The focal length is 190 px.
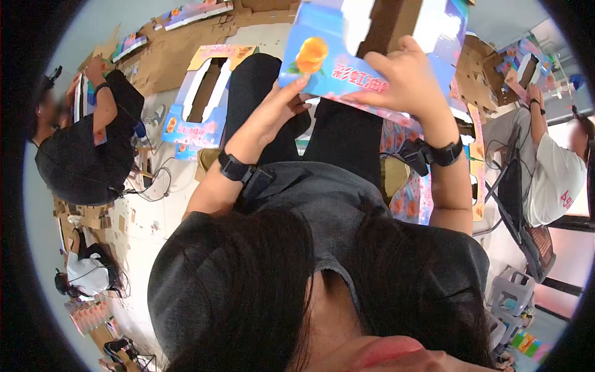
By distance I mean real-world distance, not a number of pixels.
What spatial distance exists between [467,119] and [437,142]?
609 millimetres

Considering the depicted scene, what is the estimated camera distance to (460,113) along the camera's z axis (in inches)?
20.94

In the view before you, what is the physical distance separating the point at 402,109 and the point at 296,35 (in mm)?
168

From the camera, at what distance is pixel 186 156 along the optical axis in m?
0.592

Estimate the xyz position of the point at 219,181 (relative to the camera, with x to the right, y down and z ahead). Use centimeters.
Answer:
(-15.3, -0.4, 28.5)

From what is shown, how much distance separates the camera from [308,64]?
0.702 ft

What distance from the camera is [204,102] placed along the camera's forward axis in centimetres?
49.8

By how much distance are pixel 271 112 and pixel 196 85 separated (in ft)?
1.559

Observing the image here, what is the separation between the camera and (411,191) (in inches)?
22.94

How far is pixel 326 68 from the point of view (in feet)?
0.718

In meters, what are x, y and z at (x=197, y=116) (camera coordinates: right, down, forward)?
(-0.369, -0.215, 0.497)

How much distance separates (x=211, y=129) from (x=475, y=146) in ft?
3.156

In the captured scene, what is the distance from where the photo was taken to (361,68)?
0.213 meters

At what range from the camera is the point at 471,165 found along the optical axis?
541 millimetres

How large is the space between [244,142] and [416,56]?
0.268 meters

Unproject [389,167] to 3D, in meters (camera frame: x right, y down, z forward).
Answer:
(0.202, -0.043, 0.475)

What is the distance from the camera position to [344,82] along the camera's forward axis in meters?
0.230

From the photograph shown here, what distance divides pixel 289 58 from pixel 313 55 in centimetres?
3.2
